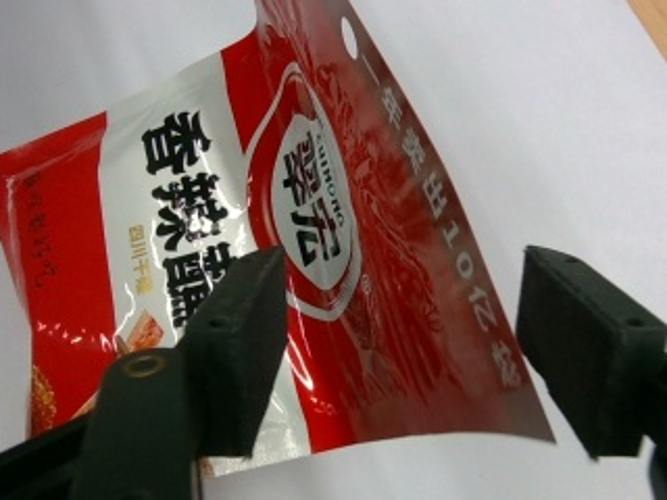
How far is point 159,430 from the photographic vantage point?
5.6 cm

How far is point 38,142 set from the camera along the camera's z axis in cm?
20.5

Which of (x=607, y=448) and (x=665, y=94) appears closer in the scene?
(x=607, y=448)

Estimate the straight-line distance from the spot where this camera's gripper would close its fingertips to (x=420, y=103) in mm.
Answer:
187

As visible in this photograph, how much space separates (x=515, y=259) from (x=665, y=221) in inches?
4.54

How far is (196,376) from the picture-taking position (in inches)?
2.83

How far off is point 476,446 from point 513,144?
17.5 centimetres

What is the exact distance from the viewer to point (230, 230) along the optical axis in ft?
0.560

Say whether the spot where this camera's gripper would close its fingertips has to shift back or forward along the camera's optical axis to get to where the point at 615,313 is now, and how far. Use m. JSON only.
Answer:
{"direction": "back", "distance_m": 0.042}

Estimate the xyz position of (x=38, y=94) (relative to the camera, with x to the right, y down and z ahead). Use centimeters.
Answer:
(-14.4, -7.6, 23.1)

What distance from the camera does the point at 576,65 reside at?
30.0 cm

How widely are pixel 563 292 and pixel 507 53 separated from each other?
0.265m

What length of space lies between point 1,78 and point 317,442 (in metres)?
0.229

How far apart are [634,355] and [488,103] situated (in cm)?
24.3

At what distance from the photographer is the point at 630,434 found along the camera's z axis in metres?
0.070

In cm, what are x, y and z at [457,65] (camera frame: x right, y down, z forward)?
(7.9, -11.7, 28.2)

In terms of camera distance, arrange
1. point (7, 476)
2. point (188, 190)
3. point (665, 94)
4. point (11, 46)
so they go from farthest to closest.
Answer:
point (665, 94)
point (11, 46)
point (188, 190)
point (7, 476)

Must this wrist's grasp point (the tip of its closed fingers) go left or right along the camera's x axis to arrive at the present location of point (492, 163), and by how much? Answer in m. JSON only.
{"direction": "right", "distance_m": 0.078}

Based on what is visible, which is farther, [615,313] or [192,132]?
[192,132]

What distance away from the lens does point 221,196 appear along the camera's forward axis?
0.174 meters

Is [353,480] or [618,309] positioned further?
[353,480]

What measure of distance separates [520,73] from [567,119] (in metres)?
0.044

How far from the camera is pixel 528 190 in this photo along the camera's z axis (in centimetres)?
26.2

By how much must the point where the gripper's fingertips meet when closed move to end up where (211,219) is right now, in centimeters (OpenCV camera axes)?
(-6.2, -1.8, 6.2)

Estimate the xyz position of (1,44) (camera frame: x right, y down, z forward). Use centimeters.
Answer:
(-16.5, -10.3, 23.7)

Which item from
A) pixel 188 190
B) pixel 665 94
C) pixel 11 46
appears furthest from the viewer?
pixel 665 94

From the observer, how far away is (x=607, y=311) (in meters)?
0.070
